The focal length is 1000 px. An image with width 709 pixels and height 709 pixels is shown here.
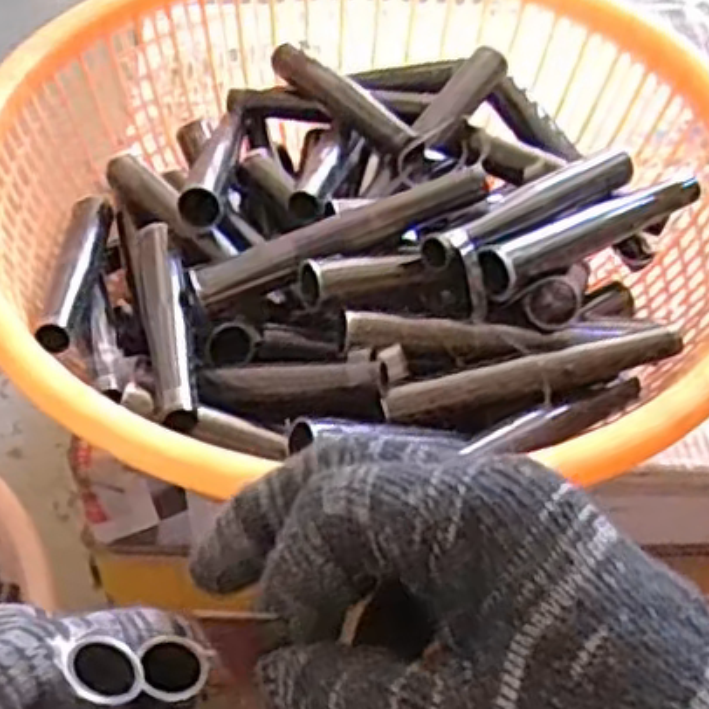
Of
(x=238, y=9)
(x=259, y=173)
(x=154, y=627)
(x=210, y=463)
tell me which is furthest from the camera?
(x=238, y=9)

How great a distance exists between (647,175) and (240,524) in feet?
1.408

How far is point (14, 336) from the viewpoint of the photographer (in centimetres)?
42.0

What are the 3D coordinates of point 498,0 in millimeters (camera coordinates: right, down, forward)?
(86, -213, 634)

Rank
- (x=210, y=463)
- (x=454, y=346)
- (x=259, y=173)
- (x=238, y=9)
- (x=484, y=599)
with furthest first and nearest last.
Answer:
(x=238, y=9)
(x=259, y=173)
(x=454, y=346)
(x=210, y=463)
(x=484, y=599)

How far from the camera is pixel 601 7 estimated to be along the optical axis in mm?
597

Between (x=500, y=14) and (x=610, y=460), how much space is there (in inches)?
12.68

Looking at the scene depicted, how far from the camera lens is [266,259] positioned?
1.569 ft

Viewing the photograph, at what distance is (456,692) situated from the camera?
0.204 metres

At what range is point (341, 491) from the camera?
8.77 inches

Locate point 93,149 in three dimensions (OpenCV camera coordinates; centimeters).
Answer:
(-15.5, -12.2, 59.8)

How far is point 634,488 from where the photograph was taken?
1.848ft

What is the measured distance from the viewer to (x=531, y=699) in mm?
198

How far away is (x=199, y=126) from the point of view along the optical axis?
0.632 meters

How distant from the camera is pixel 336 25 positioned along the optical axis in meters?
0.655

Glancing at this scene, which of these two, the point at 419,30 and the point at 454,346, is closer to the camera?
the point at 454,346

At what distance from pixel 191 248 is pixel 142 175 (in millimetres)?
62

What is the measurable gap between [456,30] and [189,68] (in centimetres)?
16.9

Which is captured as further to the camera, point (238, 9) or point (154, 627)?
point (238, 9)

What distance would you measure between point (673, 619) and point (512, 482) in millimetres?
42

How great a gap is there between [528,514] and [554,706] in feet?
0.126

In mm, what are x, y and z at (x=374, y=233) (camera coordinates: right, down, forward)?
(9, -58, 489)

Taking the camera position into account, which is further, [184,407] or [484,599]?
[184,407]
